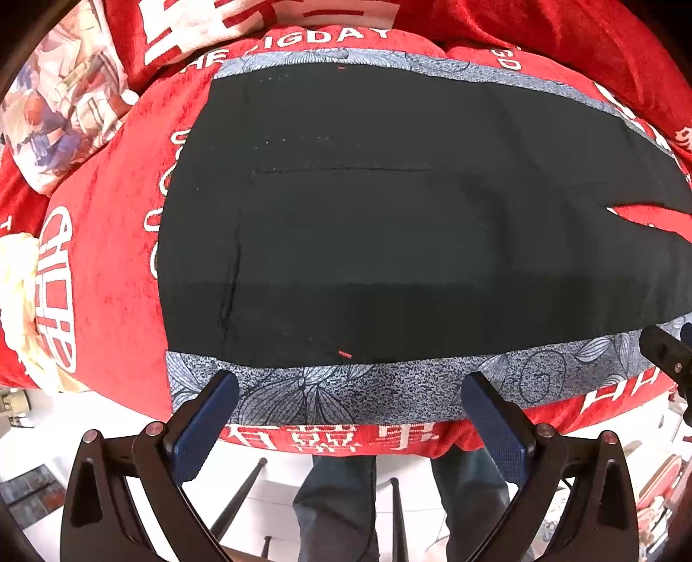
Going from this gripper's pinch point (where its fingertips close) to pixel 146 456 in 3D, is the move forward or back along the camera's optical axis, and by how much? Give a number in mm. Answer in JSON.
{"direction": "back", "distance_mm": 81}

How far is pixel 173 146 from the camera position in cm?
17.3

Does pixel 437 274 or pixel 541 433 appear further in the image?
pixel 437 274

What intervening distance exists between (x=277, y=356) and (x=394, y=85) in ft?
0.77

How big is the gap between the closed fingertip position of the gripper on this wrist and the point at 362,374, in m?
0.02

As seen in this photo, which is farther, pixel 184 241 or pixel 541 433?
pixel 184 241

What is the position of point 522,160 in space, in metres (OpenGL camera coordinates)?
(0.140, 0.107, -0.164)

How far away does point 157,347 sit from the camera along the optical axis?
0.593 feet

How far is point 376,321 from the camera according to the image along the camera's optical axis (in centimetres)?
15.0

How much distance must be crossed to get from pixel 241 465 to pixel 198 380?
69.7cm

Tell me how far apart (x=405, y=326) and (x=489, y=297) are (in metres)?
0.06

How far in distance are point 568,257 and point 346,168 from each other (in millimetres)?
174

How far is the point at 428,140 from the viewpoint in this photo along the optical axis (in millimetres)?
177

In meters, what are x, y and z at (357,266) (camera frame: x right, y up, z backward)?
(0.005, 0.015, -0.154)

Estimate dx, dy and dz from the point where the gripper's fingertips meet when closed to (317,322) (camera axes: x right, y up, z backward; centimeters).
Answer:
(-1.7, 1.8, -2.0)

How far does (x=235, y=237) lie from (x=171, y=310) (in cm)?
6.6

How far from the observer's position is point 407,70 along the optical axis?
0.18m

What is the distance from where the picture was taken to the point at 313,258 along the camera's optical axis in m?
0.15

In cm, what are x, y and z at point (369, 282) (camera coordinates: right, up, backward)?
(1.2, 0.6, -15.2)

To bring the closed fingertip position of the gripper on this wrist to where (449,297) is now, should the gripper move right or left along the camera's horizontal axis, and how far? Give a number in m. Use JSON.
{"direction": "right", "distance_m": 0.059}

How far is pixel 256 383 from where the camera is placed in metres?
0.15

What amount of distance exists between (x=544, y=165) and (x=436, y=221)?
0.12 m

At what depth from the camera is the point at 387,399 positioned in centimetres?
14.8

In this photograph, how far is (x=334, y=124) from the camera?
0.576 feet
